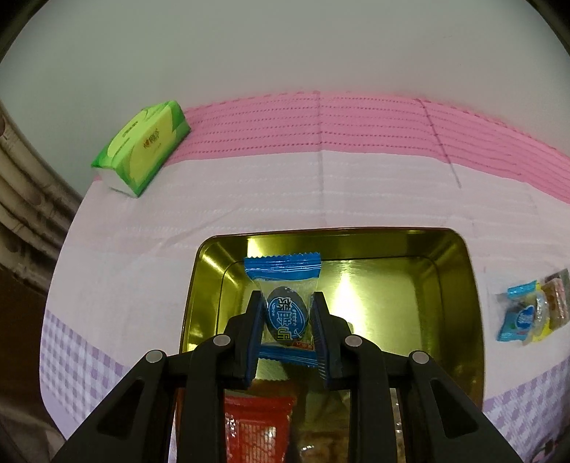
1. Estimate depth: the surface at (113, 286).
18.6 cm
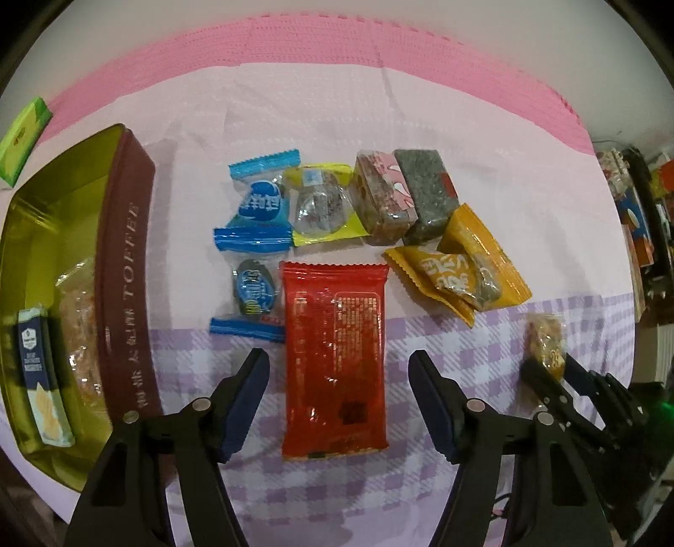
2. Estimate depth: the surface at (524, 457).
5.4 cm
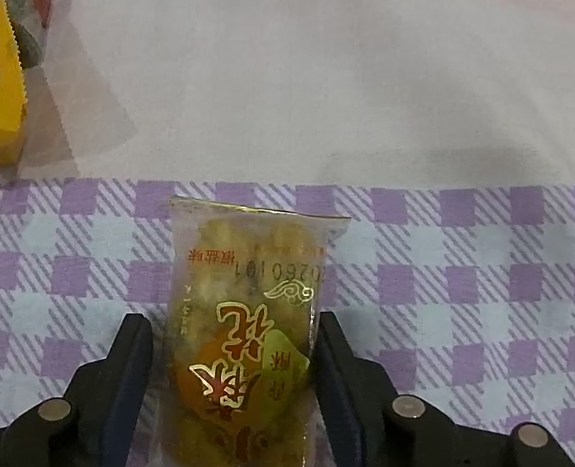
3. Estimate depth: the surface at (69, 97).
13.9 cm
